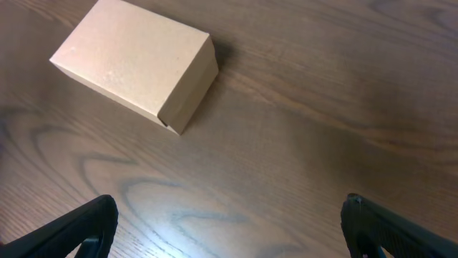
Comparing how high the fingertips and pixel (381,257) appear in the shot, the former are higher.
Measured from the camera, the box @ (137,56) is 31.4 centimeters away.
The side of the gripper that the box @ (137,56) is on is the left.
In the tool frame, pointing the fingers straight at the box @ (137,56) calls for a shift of 12.3 centimeters to the left and 2.9 centimeters up.
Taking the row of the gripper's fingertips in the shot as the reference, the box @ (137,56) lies above it.
